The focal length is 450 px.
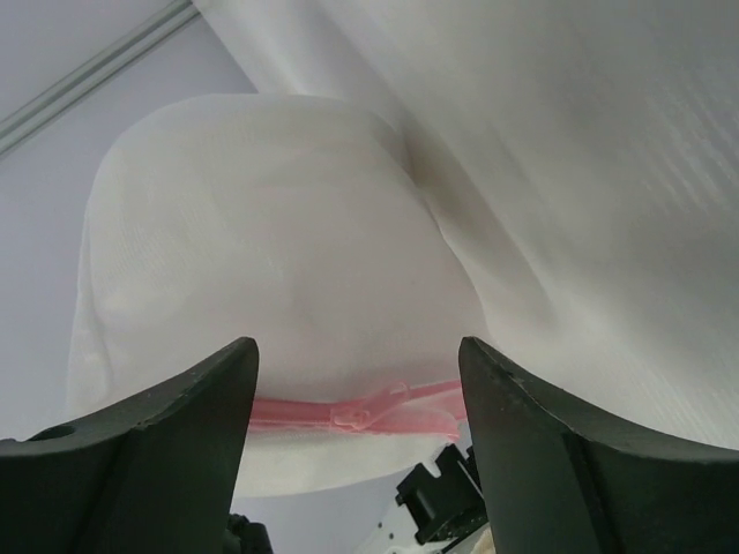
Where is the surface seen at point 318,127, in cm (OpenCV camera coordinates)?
(-2.2, -6.5, 19.1)

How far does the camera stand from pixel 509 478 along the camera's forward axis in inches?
3.74

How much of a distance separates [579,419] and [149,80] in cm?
86.7

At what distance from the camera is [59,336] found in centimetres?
76.9

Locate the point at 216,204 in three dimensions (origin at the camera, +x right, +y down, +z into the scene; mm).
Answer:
(-58, -29, 171)

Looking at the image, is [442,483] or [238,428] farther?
[442,483]

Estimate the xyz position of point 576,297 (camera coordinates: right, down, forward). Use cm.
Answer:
(6.9, 0.5, 15.0)

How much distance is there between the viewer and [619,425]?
0.079m

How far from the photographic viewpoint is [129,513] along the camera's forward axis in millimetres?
66

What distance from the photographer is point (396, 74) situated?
0.164 meters

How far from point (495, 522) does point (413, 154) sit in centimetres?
15.6

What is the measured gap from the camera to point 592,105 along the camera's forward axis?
0.282ft

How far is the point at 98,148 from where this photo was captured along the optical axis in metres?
0.755

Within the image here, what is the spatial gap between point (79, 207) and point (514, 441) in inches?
33.89

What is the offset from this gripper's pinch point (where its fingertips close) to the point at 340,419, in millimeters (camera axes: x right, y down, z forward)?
(-6, 27, 4)

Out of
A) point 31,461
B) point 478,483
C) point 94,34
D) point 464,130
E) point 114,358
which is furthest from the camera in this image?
point 94,34

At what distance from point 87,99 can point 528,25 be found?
86.7 centimetres

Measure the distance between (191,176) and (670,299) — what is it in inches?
6.37

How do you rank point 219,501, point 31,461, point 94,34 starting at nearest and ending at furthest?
point 31,461 → point 219,501 → point 94,34

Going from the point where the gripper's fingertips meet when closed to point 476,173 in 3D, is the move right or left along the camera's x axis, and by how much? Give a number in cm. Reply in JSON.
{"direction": "right", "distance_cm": 4.1}

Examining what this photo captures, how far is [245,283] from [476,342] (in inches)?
3.30

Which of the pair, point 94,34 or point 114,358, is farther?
point 94,34

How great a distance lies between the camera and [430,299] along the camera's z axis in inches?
6.87

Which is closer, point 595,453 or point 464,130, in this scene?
point 595,453

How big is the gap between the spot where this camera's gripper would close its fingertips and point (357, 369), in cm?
1.6

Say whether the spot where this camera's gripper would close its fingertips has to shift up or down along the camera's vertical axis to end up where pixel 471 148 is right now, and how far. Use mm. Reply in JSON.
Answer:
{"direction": "up", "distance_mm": 64}

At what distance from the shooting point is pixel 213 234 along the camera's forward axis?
16.9 centimetres
